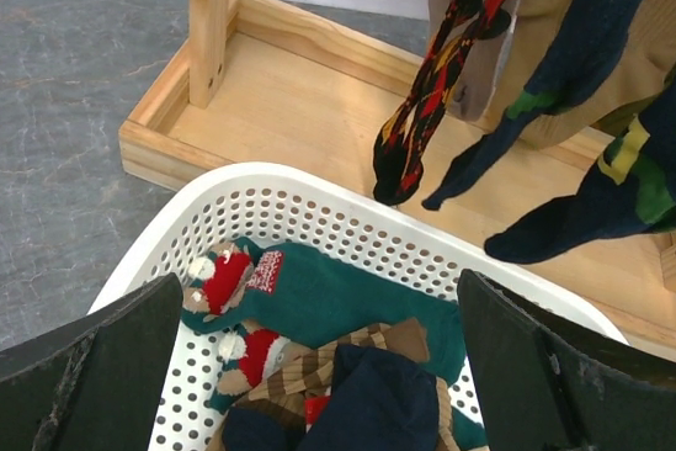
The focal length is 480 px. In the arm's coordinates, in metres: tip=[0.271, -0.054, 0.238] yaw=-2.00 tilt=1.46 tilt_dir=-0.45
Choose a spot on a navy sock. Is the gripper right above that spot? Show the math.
Navy sock: at (342, 450)
Spot straight below the gripper: (254, 417)
Offset right in the image: about 0.054 m
Offset up in the image: about -0.020 m
Image right, in the arm's axes = (cos(yaw), sin(yaw)) = (cos(-2.00), sin(-2.00)) = (-0.416, -0.909)
Image up, in the arm's axes = (-sin(yaw), cos(yaw)) = (0.909, -0.416)
Move = offset right * image right + offset up * image up = 0.054 * (-0.416, -0.909) + (-0.020) * (0.909, -0.416) = (-0.041, -0.041) m
Goal = tip + move = (0.271, -0.054) + (-0.041, -0.041) = (0.230, -0.095) m
Distance to move = sqrt((-0.041)^2 + (-0.041)^2) = 0.058 m
Lined up (within 0.02 m)? 0.058 >= 0.02, so no
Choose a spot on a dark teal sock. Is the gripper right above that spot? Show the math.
Dark teal sock: at (336, 297)
Spot straight below the gripper: (254, 417)
Offset right in the image: about 0.059 m
Offset up in the image: about 0.095 m
Image right, in the arm's axes = (cos(yaw), sin(yaw)) = (cos(-2.00), sin(-2.00)) = (-0.416, -0.909)
Image up, in the arm's axes = (-sin(yaw), cos(yaw)) = (0.909, -0.416)
Move = offset right * image right + offset up * image up = 0.059 * (-0.416, -0.909) + 0.095 * (0.909, -0.416) = (0.062, -0.093) m
Goal = tip + move = (0.271, -0.054) + (0.062, -0.093) = (0.333, -0.147) m
Distance to move = sqrt(0.062^2 + (-0.093)^2) = 0.112 m
Lined up (within 0.02 m)? 0.112 >= 0.02, so no
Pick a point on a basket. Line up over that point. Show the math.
Basket: at (330, 192)
Spot straight below the gripper: (254, 417)
Offset right in the image: about 0.038 m
Offset up in the image: about 0.145 m
Image right, in the arm's axes = (cos(yaw), sin(yaw)) = (cos(-2.00), sin(-2.00)) = (-0.416, -0.909)
Image up, in the arm's axes = (-sin(yaw), cos(yaw)) = (0.909, -0.416)
Move = offset right * image right + offset up * image up = 0.038 * (-0.416, -0.909) + 0.145 * (0.909, -0.416) = (0.116, -0.095) m
Goal = tip + move = (0.271, -0.054) + (0.116, -0.095) = (0.387, -0.149) m
Distance to move = sqrt(0.116^2 + (-0.095)^2) = 0.150 m
Lined up already (within 0.02 m)? 0.150 >= 0.02, so no
